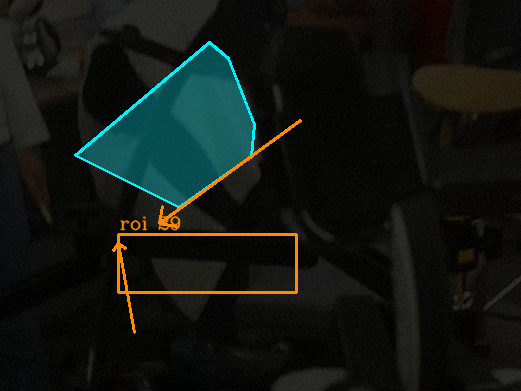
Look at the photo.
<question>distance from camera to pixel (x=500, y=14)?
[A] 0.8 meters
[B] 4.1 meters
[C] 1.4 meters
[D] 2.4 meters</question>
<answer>D</answer>
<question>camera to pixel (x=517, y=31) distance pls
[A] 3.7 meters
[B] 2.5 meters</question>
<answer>B</answer>
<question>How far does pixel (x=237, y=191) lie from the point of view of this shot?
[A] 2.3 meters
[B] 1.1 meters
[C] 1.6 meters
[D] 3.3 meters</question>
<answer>C</answer>
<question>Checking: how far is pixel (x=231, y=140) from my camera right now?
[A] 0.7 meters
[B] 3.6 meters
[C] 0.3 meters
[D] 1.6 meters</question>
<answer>D</answer>
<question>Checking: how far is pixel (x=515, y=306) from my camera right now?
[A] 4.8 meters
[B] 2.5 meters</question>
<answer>B</answer>
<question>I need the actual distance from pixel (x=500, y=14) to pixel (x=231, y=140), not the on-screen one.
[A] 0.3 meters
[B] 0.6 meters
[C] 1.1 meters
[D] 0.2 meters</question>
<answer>C</answer>
